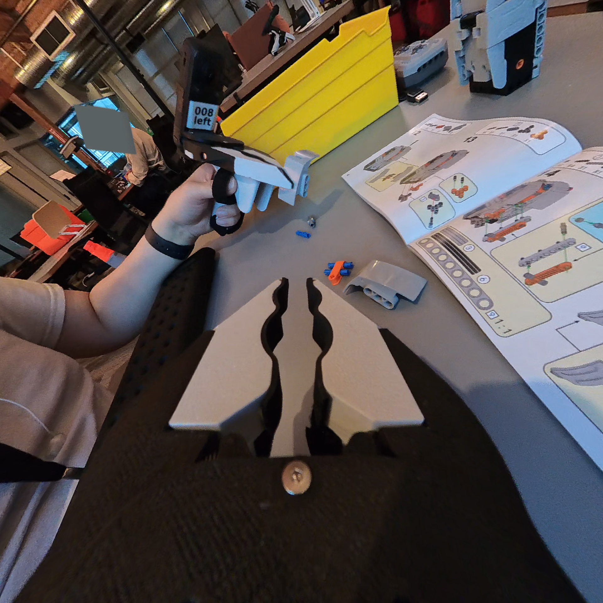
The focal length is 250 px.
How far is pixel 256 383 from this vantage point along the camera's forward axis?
0.07 m

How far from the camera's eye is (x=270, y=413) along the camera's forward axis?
0.242 ft

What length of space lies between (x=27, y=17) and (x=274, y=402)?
26.216 feet

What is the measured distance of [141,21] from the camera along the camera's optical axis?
4.96 meters

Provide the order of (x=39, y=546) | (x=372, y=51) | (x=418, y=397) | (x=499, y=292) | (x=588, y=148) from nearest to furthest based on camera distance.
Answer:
(x=418, y=397)
(x=499, y=292)
(x=588, y=148)
(x=39, y=546)
(x=372, y=51)

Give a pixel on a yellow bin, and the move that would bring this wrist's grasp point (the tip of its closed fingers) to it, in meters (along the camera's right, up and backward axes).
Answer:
[319,88], offset (0.026, 0.272, -0.185)

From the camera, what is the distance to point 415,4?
2.74 m

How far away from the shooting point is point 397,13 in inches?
126.48

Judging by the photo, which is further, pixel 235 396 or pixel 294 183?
pixel 294 183

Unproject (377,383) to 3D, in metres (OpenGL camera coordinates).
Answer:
(0.022, -0.024, -0.074)

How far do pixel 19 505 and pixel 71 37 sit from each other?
23.588 ft

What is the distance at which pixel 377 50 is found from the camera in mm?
322

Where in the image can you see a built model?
(499, 42)

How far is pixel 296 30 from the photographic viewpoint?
1828 mm

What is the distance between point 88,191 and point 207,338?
2.52 m

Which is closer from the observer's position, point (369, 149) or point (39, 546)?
point (39, 546)

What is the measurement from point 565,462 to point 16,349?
435 mm

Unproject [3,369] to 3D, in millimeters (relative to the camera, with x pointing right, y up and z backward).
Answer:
(-286, -65, -243)

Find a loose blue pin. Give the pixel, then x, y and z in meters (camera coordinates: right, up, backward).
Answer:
(301, 233), at (0.001, 0.078, -0.289)

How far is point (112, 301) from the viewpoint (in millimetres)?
376
